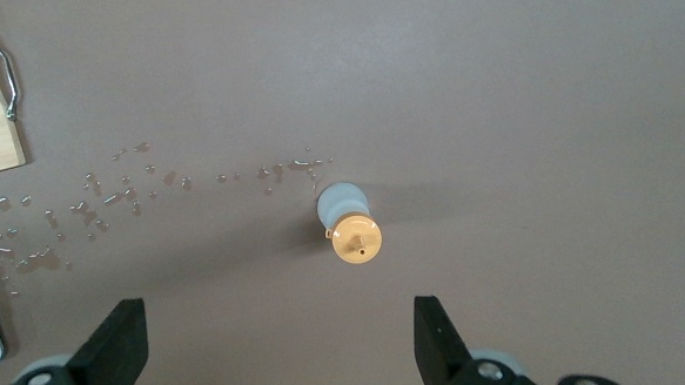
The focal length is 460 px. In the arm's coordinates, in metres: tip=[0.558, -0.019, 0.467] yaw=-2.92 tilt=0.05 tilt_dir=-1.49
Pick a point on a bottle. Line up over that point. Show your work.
Bottle: at (349, 229)
Spot straight below the gripper: (298, 158)
Offset right in the picture ≈ 0.055 m
Offset up in the picture ≈ -0.060 m
Picture right, in the arm's axes = (cos(yaw), sin(yaw)) = (cos(-2.92), sin(-2.92)) = (-0.976, -0.220)
Picture up, in the arm's axes = (-sin(yaw), cos(yaw)) = (0.220, -0.976)
Move = offset right · picture right + offset up · picture up = 0.055 · (-0.976, -0.220) + (-0.060) · (0.220, -0.976) = (-0.067, 0.046) m
New position = tip + move = (0.558, -0.019) + (-0.067, 0.046) = (0.491, 0.027) m
Distance to move = √((-0.067)² + 0.046²) = 0.081 m
Lined up before moving (within 0.02 m)? 0.081 ≥ 0.02, so no
